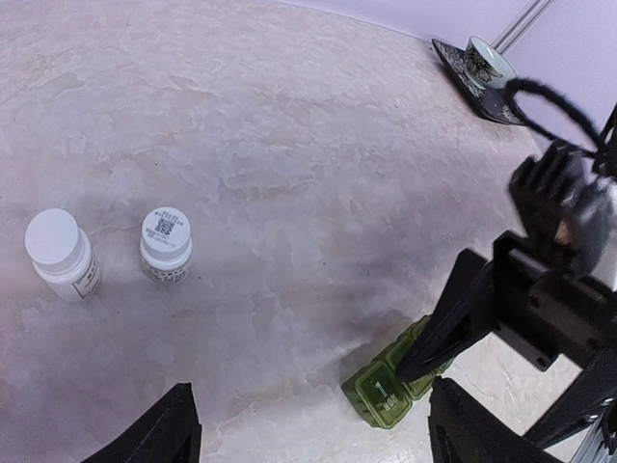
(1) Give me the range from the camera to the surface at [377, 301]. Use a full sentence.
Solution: The surface at [377, 301] lies at roughly 9.9 in from the camera.
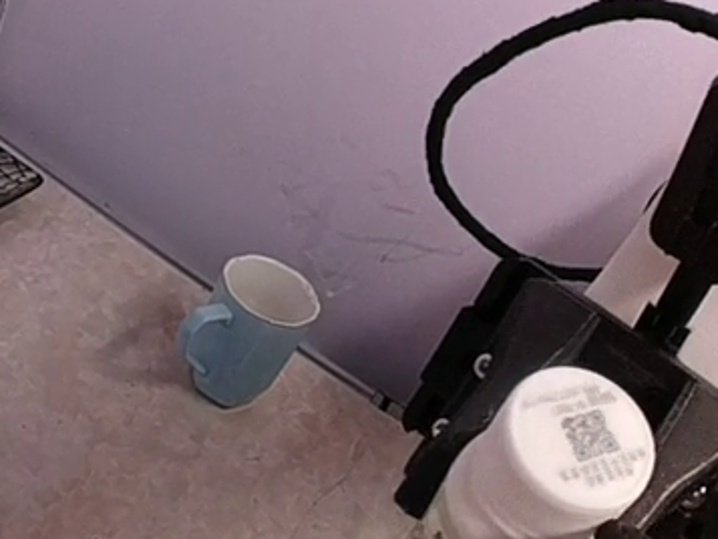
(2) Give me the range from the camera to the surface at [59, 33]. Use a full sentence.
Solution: The surface at [59, 33] lies at roughly 29.4 in from the camera.
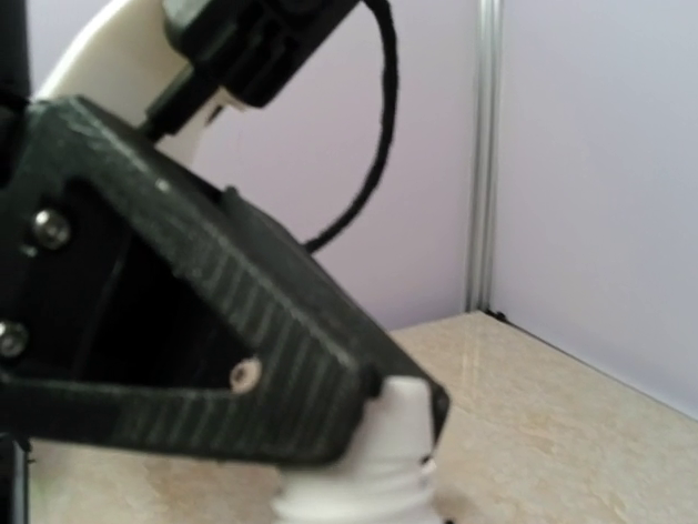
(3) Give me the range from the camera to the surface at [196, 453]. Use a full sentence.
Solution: The surface at [196, 453] lies at roughly 3.0 in from the camera.
